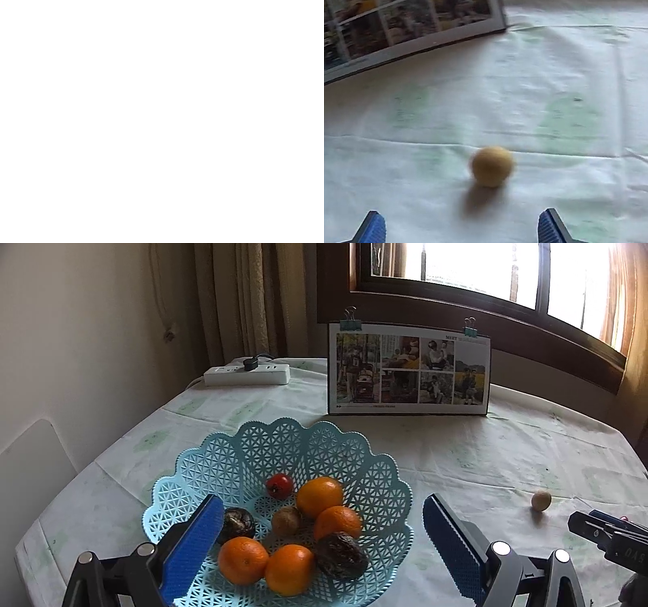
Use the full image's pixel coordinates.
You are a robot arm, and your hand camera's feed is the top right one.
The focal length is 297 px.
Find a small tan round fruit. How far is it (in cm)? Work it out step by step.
Location: (491, 166)
Edges: (471, 174), (514, 160)
Size in pixels = sqrt((514 - 471)**2 + (174 - 160)**2) = 45 px
Real size ~ 2.8 cm
Distance from the camera = focal length * real size / size in pixels = 297 * 2.8 / 45 = 18.5 cm
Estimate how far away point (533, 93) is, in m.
0.24
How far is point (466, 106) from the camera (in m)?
0.26
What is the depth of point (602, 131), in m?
0.20
